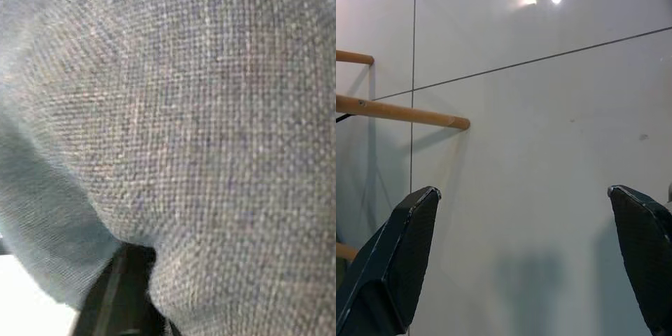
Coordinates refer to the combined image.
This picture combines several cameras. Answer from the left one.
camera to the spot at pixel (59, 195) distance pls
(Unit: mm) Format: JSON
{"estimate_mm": 105}

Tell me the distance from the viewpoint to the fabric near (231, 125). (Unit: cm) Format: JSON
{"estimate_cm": 5.8}

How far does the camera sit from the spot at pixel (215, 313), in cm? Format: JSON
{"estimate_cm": 6.2}

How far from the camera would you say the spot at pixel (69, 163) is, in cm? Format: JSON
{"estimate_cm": 7.4}

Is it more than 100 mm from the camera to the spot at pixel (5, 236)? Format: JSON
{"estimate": true}

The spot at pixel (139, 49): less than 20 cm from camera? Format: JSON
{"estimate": true}

